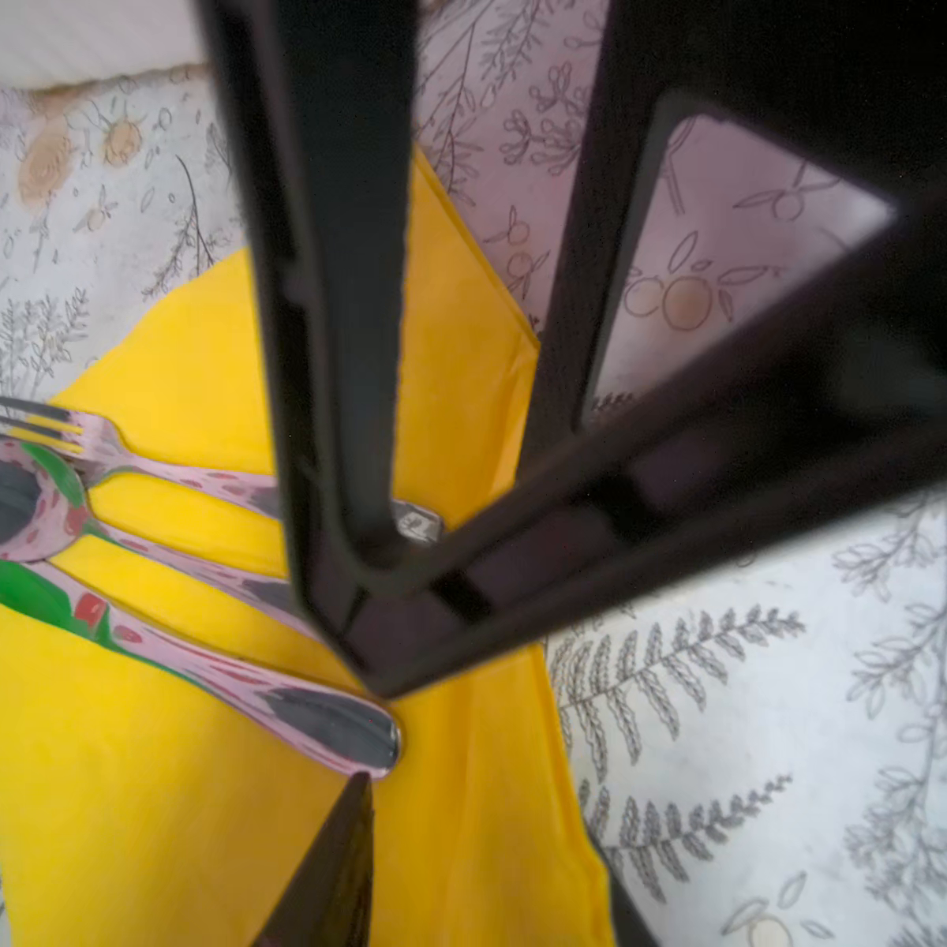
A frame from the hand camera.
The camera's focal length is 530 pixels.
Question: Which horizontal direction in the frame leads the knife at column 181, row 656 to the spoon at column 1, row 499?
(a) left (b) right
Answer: (a)

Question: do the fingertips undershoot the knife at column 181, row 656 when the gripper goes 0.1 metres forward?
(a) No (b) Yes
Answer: (a)

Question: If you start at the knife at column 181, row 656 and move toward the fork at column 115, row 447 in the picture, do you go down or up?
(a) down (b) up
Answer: (b)

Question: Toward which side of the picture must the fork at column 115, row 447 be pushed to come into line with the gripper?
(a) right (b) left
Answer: (a)

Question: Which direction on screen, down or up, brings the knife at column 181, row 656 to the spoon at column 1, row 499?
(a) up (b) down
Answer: (a)

